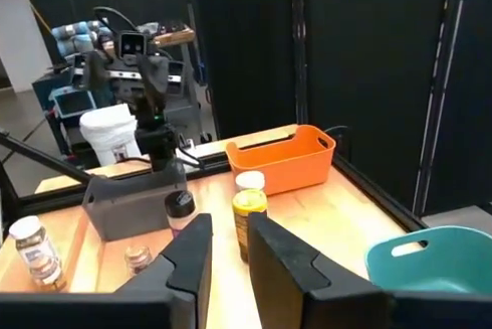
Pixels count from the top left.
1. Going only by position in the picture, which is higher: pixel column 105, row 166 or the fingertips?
In the picture, pixel column 105, row 166 appears higher than the fingertips.
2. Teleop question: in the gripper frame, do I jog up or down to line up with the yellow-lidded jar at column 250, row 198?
Move the gripper down.
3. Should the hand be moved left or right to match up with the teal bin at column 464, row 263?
Right, I think.
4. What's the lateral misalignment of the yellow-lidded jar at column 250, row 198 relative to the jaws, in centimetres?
Looks like 6.3 centimetres right.
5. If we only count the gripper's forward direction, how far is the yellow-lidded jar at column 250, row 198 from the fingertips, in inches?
Estimated 12.8 inches.
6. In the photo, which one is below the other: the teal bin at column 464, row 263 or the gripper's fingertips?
In the photo, the teal bin at column 464, row 263 is below the gripper's fingertips.
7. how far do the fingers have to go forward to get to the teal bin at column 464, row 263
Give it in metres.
Looks like 0.224 metres.
